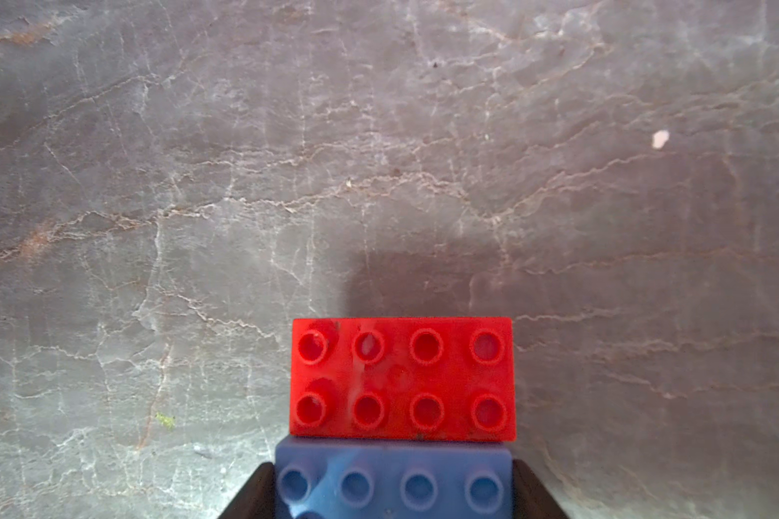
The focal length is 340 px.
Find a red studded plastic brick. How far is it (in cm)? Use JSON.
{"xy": [385, 377], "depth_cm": 9.3}
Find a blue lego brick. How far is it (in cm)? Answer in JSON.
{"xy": [385, 508], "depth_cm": 8.5}
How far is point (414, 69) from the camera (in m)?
0.14
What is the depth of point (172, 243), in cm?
14.7
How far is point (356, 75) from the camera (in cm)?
14.6
